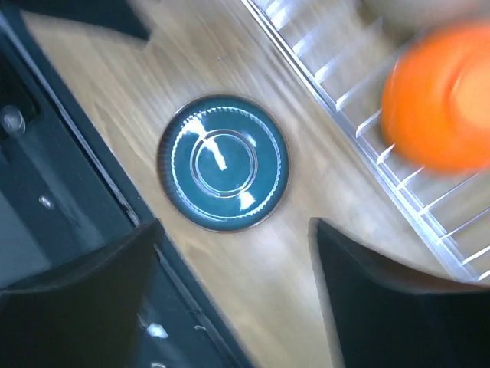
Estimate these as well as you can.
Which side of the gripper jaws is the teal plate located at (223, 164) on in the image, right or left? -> left
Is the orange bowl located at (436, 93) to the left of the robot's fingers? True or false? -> False
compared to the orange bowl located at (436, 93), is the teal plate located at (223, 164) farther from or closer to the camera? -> farther
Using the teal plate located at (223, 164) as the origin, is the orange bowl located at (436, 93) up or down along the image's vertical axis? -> up
